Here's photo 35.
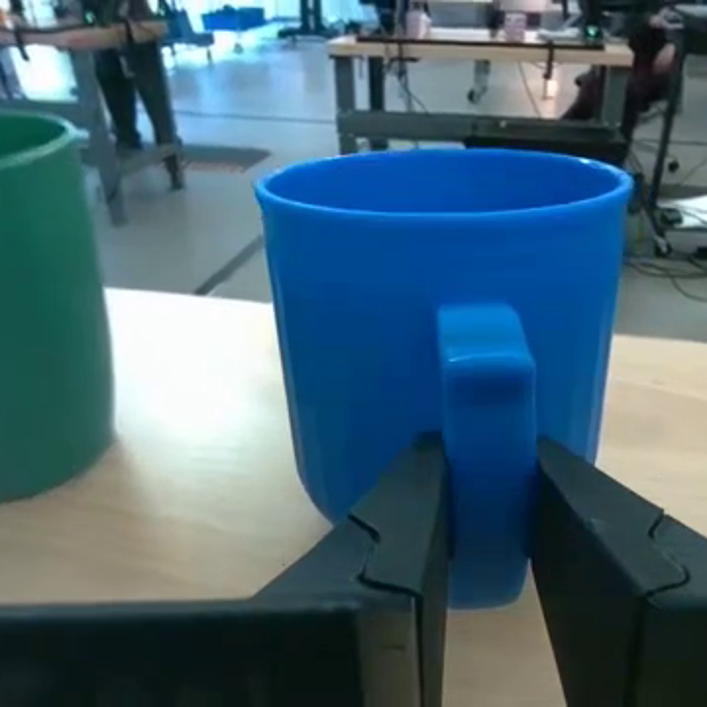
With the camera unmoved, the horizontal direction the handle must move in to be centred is left.
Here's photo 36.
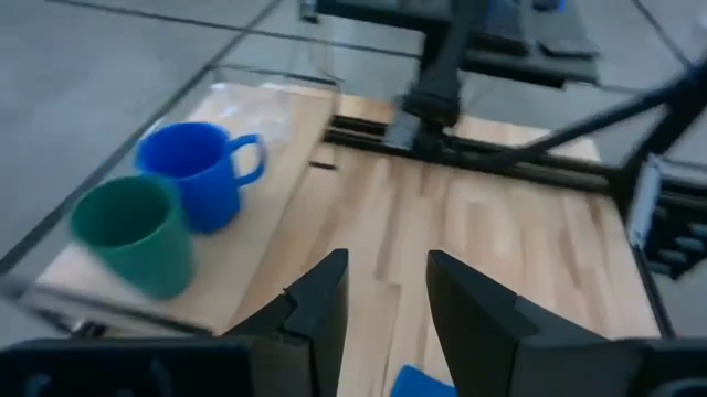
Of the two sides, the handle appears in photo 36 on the left.
